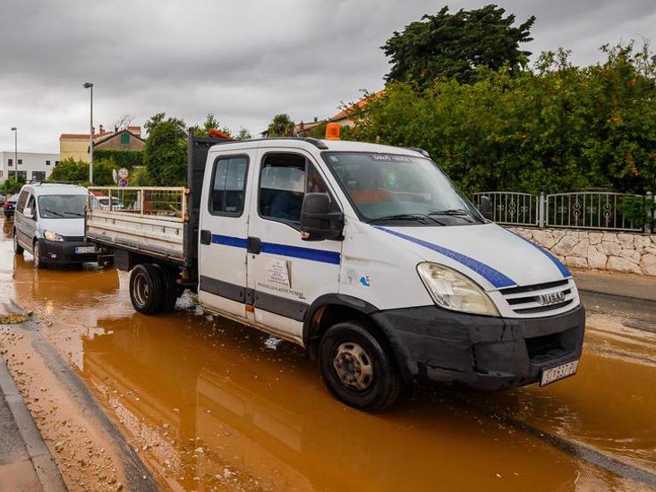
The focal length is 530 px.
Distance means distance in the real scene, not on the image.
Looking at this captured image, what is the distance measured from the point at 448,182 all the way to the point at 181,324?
362 centimetres

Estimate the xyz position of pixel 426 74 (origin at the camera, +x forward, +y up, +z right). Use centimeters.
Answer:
(3251, 1000, 494)

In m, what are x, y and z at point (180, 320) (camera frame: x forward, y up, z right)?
(6.91, -1.01, -2.05)

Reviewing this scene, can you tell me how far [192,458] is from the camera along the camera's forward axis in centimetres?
356

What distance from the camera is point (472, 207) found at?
5.48m

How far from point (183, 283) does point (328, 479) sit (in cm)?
343

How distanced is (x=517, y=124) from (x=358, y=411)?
10290 mm

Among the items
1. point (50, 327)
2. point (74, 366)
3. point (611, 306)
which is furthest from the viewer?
point (611, 306)

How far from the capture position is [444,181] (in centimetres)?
558

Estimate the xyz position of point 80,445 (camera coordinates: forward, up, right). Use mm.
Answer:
(3449, -1402, -1734)

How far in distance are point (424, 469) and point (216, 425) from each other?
144 centimetres

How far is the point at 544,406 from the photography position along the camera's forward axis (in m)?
5.22

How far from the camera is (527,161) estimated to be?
1352 cm

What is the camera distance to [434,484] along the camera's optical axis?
371cm

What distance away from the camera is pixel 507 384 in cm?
406

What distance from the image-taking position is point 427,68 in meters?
32.5

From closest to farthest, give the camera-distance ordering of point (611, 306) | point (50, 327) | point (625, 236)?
1. point (50, 327)
2. point (611, 306)
3. point (625, 236)

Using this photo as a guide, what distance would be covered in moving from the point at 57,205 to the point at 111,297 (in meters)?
3.97

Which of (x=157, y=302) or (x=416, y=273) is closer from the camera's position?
(x=416, y=273)

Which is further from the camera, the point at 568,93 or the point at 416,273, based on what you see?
the point at 568,93

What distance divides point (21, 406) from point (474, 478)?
3230mm

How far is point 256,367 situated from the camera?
5449mm
